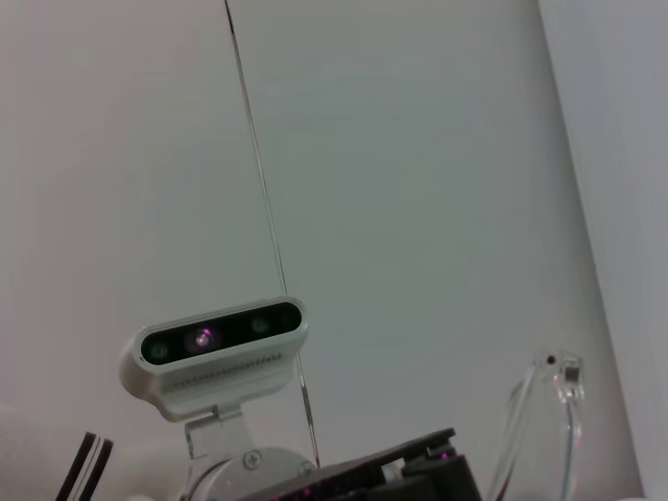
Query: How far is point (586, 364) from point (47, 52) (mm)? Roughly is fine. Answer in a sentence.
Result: As the crow flies, point (586, 364) to point (47, 52) is 717 mm.
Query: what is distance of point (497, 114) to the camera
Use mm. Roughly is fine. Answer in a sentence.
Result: The camera depth at point (497, 114) is 752 mm.
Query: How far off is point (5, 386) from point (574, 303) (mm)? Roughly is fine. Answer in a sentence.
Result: The distance from point (574, 303) to point (5, 386) is 661 mm.
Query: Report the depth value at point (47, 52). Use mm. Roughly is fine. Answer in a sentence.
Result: Point (47, 52) is at a depth of 695 mm.
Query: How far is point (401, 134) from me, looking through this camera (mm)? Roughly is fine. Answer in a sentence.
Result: The camera is separated from point (401, 134) by 739 mm.
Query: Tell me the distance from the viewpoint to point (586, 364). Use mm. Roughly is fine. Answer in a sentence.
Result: Point (586, 364) lies at roughly 776 mm from the camera.
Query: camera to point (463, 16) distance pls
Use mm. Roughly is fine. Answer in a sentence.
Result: Measured from the camera, point (463, 16) is 744 mm away.
